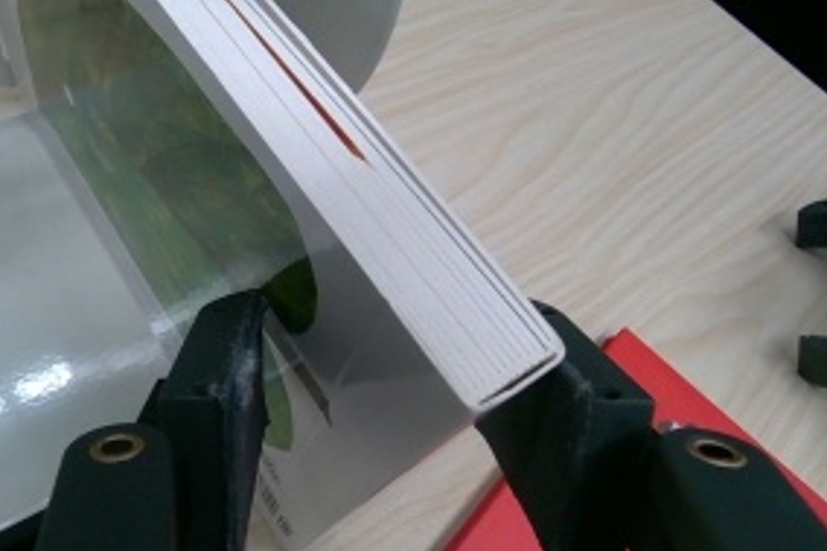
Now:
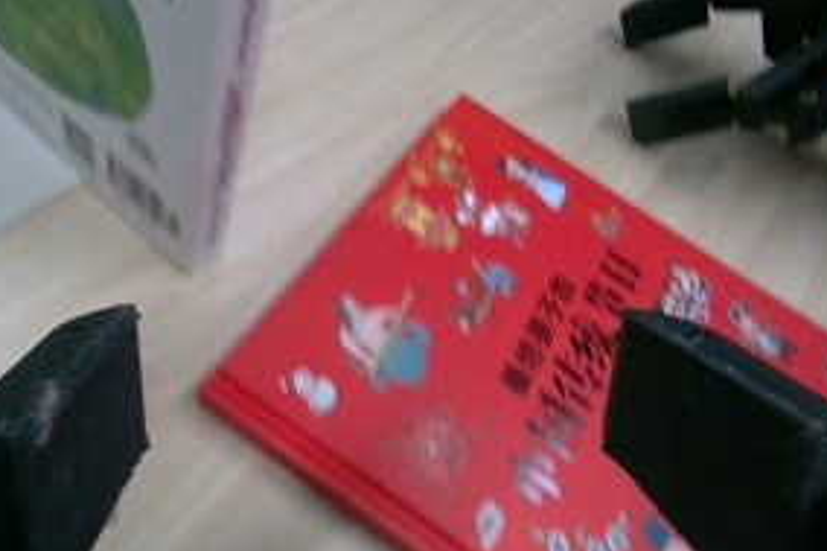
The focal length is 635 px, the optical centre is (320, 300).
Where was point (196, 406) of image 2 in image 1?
out of view
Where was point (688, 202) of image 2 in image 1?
out of view
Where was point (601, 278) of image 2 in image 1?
out of view
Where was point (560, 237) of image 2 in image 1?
hidden
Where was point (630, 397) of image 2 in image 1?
on the gripper
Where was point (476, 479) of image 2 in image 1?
out of view
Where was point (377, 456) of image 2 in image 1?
out of view
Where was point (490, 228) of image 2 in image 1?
hidden
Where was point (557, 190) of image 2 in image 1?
hidden
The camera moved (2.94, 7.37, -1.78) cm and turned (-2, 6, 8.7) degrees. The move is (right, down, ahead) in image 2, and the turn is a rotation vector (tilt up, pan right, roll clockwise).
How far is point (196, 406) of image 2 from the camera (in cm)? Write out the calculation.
In image 1: out of view, so can't triangulate
Depth by eye ≈ 17.7 cm
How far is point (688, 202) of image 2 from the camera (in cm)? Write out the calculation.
In image 1: out of view, so can't triangulate
Depth by eye ≈ 28.6 cm
